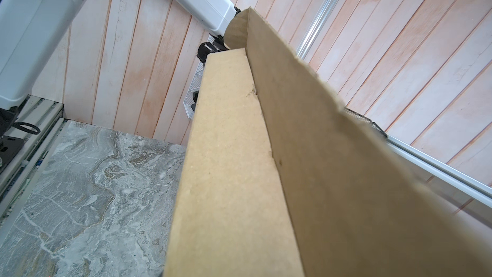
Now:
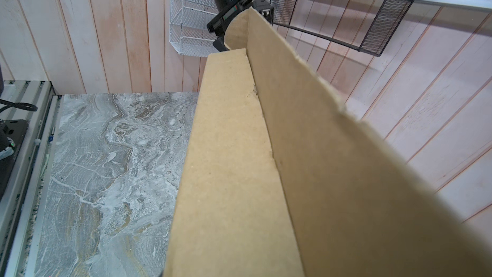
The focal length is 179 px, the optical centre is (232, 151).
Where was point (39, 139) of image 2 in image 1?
[27, 161]
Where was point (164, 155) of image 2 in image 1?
[143, 210]
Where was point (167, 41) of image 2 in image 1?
[181, 101]
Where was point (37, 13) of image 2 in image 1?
[79, 52]
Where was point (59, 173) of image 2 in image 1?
[31, 208]
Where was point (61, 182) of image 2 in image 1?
[30, 219]
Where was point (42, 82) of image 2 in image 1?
[55, 102]
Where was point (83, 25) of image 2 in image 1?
[114, 71]
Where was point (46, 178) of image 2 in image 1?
[15, 208]
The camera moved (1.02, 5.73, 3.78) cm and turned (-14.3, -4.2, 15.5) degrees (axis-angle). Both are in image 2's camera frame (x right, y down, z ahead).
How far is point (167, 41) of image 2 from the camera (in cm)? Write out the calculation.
In image 1: (181, 101)
Lens distortion: small, but non-square pixels can throw off triangulation
Estimated depth ≈ 61.5 cm
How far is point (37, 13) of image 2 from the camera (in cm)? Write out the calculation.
In image 1: (79, 52)
Lens distortion: small, but non-square pixels can throw off triangulation
Estimated depth ≈ 44.6 cm
